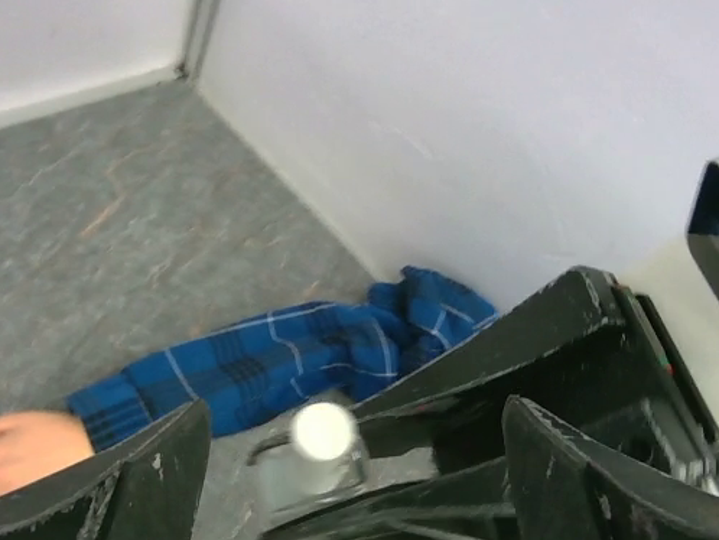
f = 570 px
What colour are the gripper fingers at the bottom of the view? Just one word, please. Black
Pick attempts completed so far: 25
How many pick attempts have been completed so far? 25 pick attempts
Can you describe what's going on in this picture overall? A crumpled plaid cloth or sleeve lies across a mottled grey surface beside plain white walls, with a bit of skin showing at the left edge. In the foreground there are dark gripper fingers and a black object, along with a blurry pale item with a round white top.
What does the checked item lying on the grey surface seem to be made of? It seems to be made of soft woven fabric.
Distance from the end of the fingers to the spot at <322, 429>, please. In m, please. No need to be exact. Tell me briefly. Roughly 0.01 m.
